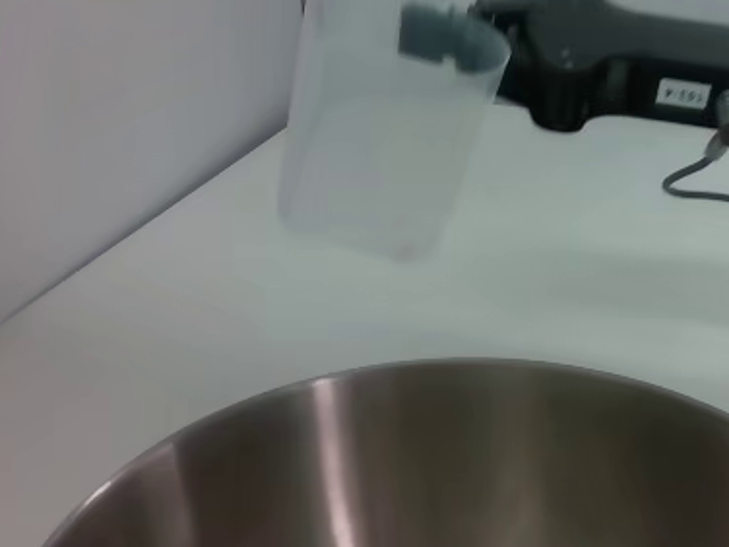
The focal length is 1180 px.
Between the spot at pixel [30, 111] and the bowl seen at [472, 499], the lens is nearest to the bowl seen at [472, 499].
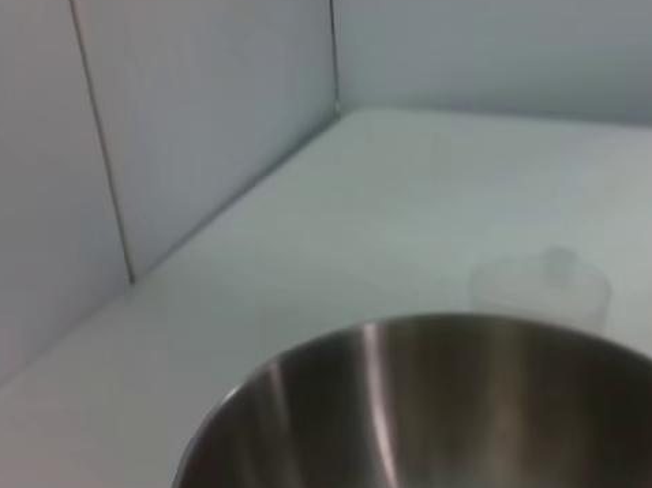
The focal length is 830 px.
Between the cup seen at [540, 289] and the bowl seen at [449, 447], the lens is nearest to the bowl.
